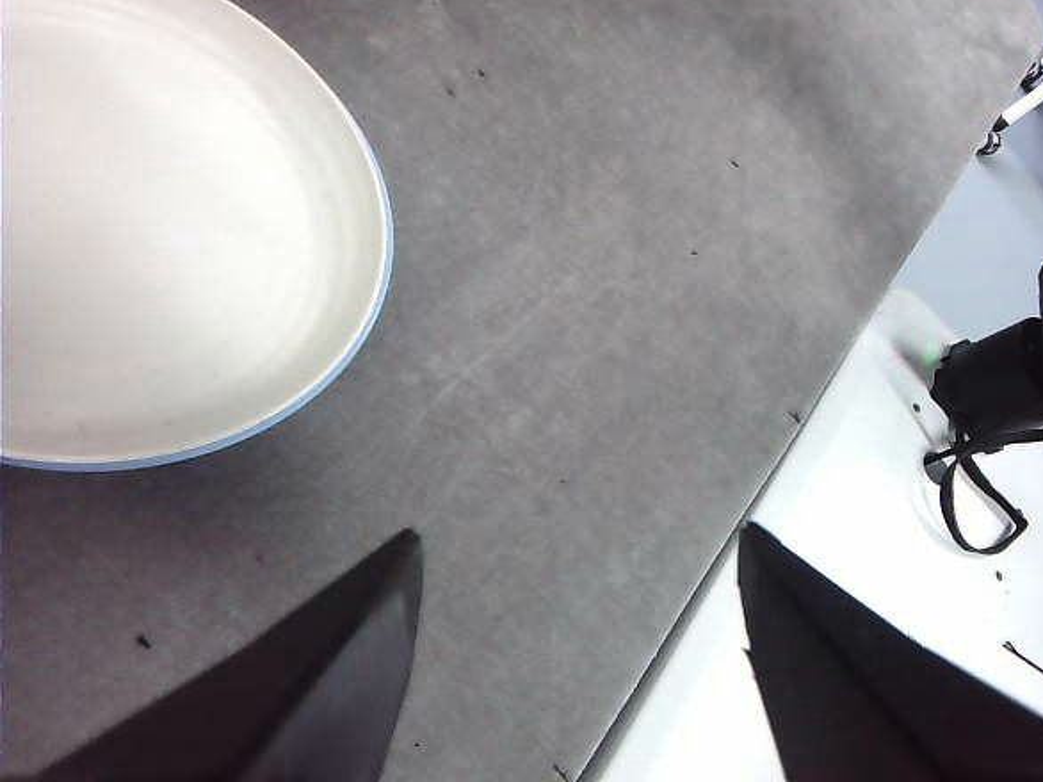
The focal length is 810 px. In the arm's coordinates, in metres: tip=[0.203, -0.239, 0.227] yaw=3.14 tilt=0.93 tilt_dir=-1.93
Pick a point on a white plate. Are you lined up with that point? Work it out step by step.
White plate: at (200, 212)
Where the gripper would land if lowered straight down: (341, 690)
Offset right in the image ≈ -0.079 m
Offset up in the image ≈ 0.166 m
Image right, in the arm's axes = (cos(yaw), sin(yaw)) = (cos(3.14), sin(3.14)) = (-1.000, 0.002)
Image up, in the arm's axes = (-sin(yaw), cos(yaw)) = (-0.002, -1.000)
Move = offset right · image right + offset up · image up = -0.079 · (-1.000, 0.002) + 0.166 · (-0.002, -1.000) = (0.079, -0.166) m
Goal = tip + move = (0.203, -0.239) + (0.079, -0.166) = (0.282, -0.405) m
Length of the move = √(0.079² + (-0.166)²) = 0.184 m
Lined up (within 0.02 m)? 0.184 ≥ 0.02, so no
